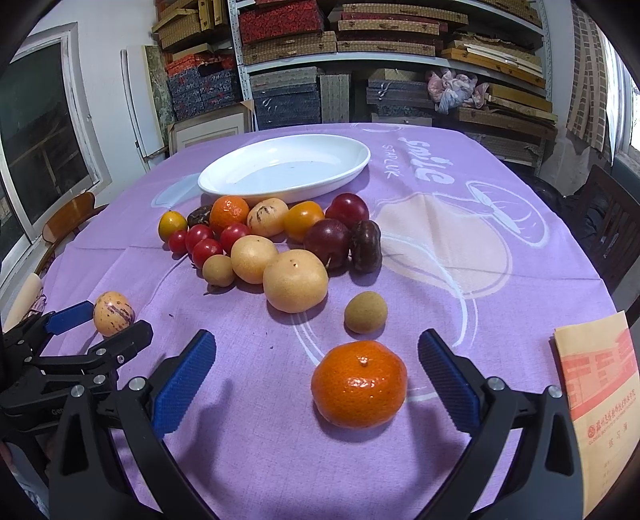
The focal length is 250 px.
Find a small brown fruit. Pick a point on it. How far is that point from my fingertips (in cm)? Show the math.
Where the fingertips would meet: at (318, 331), depth ≈ 12.9 cm
Small brown fruit: at (365, 312), depth ≈ 14.9 cm
Forward = object depth − fingertip depth = 14.9 − 12.9 = 2.0 cm
Right of the fingertips ≈ 3.0 cm
Down from the fingertips ≈ -0.6 cm
Total distance = √(forward² + right² + down²) = √(2.0² + 3.0² + (-0.6)²) = 3.7 cm
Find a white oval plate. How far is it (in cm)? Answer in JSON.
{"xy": [352, 170], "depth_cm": 26.8}
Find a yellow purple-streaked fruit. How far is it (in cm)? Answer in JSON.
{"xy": [113, 313], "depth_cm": 15.6}
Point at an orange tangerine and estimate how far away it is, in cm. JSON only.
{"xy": [359, 384], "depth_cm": 9.5}
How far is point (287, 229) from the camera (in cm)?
22.3
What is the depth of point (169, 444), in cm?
10.3
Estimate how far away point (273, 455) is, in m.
0.10
